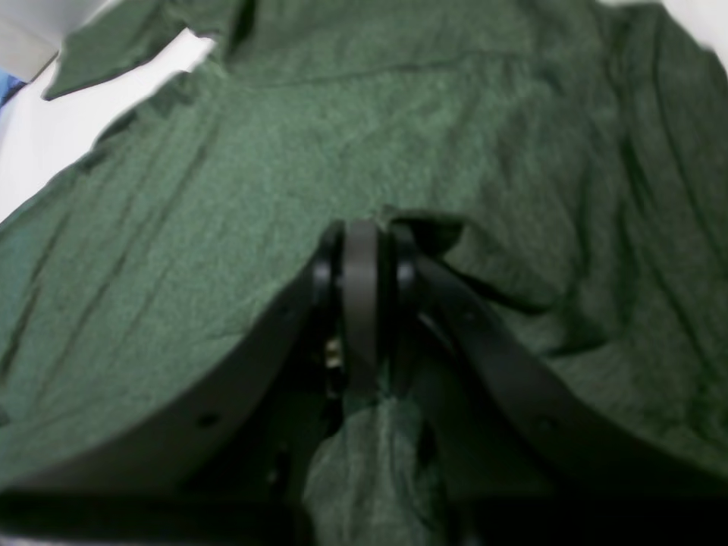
[request] What's the front-to-back distance from the T-shirt at [219, 189] to pixel [87, 268], relative to the camera?
A) 144 millimetres
B) 44 millimetres
C) 97 millimetres
D) 66 millimetres
[reply] D) 66 millimetres
[request] Okay, pixel [338, 141] versus pixel [201, 110]: which one's closer to the camera?
A) pixel [338, 141]
B) pixel [201, 110]
[reply] A) pixel [338, 141]
[request] Pick the farther one: pixel [693, 32] or pixel [284, 256].
A) pixel [693, 32]
B) pixel [284, 256]
[reply] B) pixel [284, 256]
[request] Judging from the image, how far is pixel [693, 32] from the T-shirt at [219, 189]?
A) 515 millimetres
B) 268 millimetres
C) 73 millimetres
D) 140 millimetres
[reply] B) 268 millimetres
[request] What's the range from the camera to pixel [582, 158]?
A) 158 millimetres
B) 82 millimetres
[reply] A) 158 millimetres
[request] Tell me the distance from the viewpoint to pixel [157, 330].
A) 457 millimetres
B) 169 millimetres
C) 278 millimetres
D) 103 millimetres
[reply] C) 278 millimetres
[request] What's the as-the-crow-flies distance from pixel [582, 158] to pixel [87, 268]?
A) 688 millimetres
B) 369 millimetres
[reply] B) 369 millimetres
